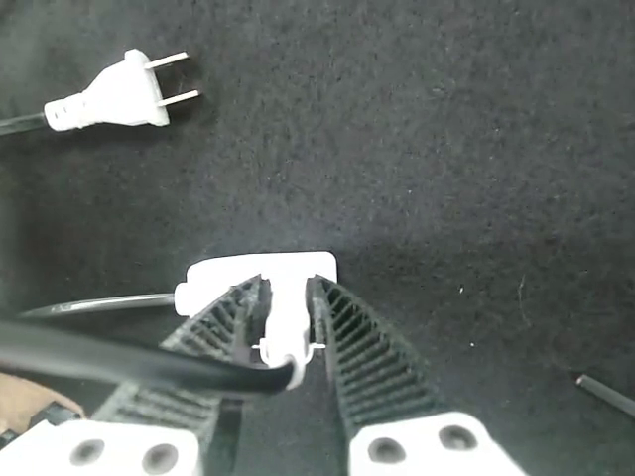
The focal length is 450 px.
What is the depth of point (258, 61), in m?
0.150
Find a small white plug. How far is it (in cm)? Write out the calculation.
Pixel: (124, 96)
Endpoints: (119, 62), (122, 124)
Size in the image = √((122 - 119)² + (124 - 62)²) = 62 px
True size ≈ 2.0 cm
Depth = focal length · true size / size in the image = 450 · 2.0 / 62 = 14.5 cm
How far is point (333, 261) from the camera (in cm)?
15.5
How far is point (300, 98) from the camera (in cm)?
15.0
